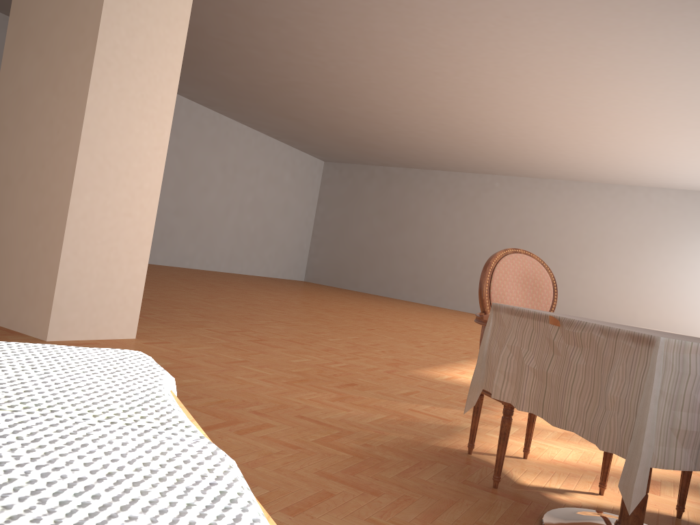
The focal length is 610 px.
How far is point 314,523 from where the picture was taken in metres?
1.67

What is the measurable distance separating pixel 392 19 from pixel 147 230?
208 inches

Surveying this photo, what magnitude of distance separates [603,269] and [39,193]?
14758 millimetres

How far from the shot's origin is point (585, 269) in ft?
52.3

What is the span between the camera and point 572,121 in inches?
433

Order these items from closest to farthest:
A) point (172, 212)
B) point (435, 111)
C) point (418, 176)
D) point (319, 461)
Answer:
point (319, 461) → point (435, 111) → point (172, 212) → point (418, 176)

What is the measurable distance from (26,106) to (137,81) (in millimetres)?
701

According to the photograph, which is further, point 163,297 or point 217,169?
point 217,169

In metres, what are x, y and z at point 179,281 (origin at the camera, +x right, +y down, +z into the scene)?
(-2.86, 0.19, 10.15)

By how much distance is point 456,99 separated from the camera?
10.9 m

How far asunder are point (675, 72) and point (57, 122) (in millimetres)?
7748

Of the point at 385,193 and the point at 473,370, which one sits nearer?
the point at 473,370

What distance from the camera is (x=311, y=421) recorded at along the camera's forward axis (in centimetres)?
274

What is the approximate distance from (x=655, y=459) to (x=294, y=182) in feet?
58.2

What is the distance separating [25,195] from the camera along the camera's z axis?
12.1ft

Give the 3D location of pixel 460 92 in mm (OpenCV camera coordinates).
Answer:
(1902, -3054, 10445)

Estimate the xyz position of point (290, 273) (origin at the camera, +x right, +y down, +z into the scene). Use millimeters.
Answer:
(-1881, 102, 19283)

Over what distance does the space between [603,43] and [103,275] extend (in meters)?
6.68

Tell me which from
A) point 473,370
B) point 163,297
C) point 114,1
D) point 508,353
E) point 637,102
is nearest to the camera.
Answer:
point 508,353

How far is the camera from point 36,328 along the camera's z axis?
3544 mm

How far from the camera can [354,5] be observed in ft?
25.3

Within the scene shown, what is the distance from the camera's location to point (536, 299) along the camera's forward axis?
273cm
